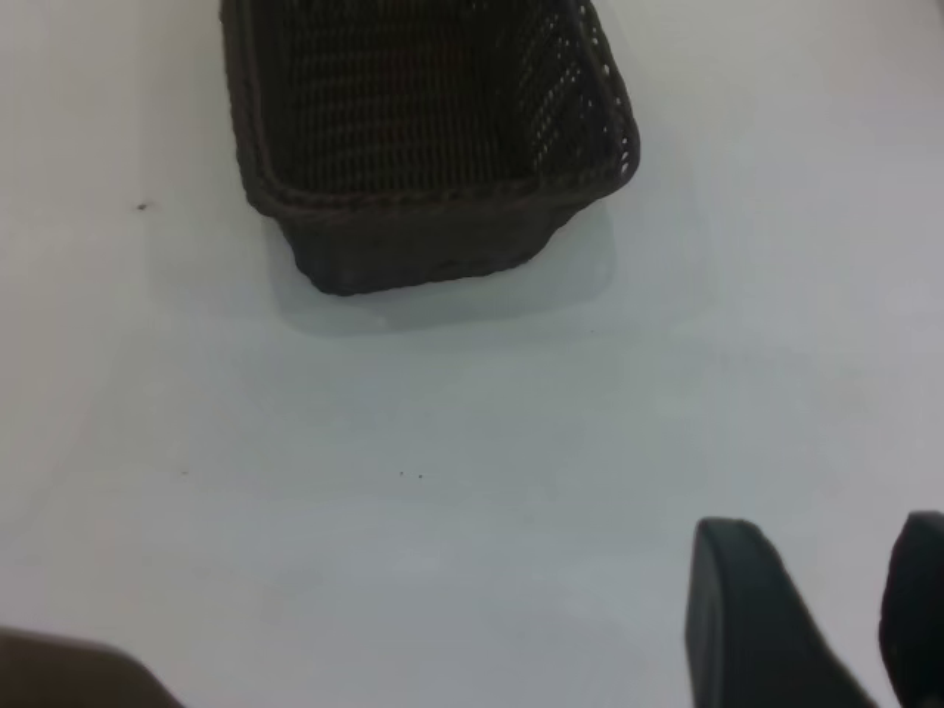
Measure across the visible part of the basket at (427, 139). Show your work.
True size ≈ 19.1 cm
Edge pixels: (236, 148), (639, 148)
Size in the image = 639 − 236 = 403 px
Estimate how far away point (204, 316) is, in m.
0.494
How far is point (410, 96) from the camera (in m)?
0.573
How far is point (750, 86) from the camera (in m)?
0.615
